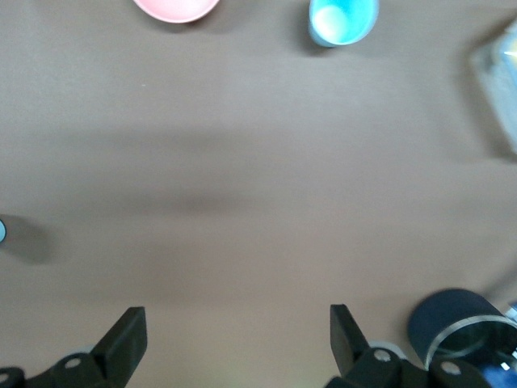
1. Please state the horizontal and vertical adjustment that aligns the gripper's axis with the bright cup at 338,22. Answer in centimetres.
12.4 cm to the right; 27.1 cm up
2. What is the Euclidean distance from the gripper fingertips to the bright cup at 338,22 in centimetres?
42.9 cm
